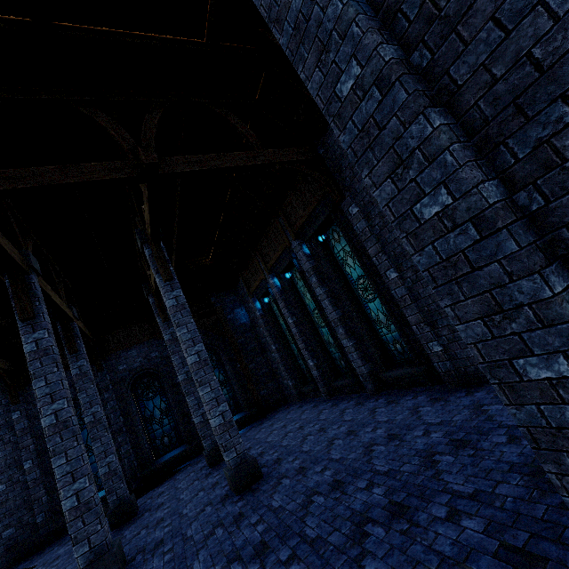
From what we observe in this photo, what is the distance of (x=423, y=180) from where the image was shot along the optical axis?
244cm

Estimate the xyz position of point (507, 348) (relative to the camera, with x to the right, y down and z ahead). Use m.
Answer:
(1.78, 0.52, 2.28)

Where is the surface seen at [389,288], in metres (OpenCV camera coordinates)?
(2.67, 0.10, 7.20)

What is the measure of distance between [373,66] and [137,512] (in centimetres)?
1220

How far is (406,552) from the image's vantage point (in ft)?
9.70

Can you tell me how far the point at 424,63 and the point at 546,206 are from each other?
1542 millimetres

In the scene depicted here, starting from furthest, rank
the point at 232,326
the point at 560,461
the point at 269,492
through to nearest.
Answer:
the point at 232,326, the point at 269,492, the point at 560,461

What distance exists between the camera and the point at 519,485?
3084mm

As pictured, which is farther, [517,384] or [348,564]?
[348,564]

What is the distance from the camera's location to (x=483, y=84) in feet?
7.03

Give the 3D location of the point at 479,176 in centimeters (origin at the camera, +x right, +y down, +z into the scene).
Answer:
(146, -81, 213)

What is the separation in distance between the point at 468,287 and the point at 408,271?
178 inches

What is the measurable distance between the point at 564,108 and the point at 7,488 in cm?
1719

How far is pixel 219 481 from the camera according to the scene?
8.10 meters

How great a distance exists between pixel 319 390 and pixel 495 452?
9.09 metres

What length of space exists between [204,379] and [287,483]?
303cm

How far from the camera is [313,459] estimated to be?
6430 mm

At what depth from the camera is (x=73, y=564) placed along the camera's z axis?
7.24 m

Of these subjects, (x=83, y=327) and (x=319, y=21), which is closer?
(x=319, y=21)

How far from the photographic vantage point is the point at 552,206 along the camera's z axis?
6.63 feet

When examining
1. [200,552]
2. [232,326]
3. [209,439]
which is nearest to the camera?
[200,552]

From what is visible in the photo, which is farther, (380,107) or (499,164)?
(380,107)

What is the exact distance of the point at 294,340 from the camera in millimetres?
12891
